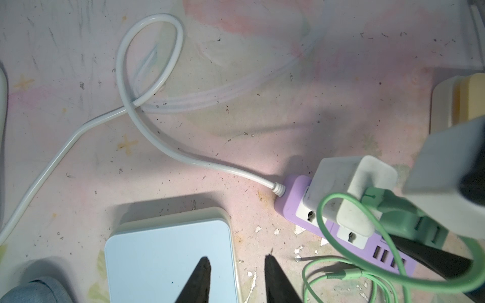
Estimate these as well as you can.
[INFO] the purple power strip horizontal side vs hand: Right
[INFO] the purple power strip depth: 7.5 in
